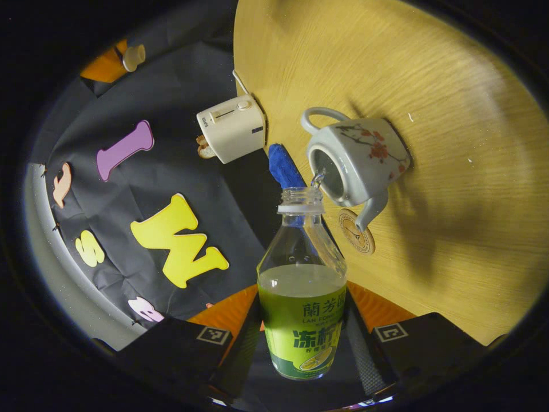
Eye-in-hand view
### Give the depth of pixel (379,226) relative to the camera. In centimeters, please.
Approximately 19.1 cm.

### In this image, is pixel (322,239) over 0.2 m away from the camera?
Nope.

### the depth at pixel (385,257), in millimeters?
Approximately 206 mm.

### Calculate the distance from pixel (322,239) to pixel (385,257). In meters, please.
Approximately 0.176 m.

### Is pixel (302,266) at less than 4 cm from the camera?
Nope.

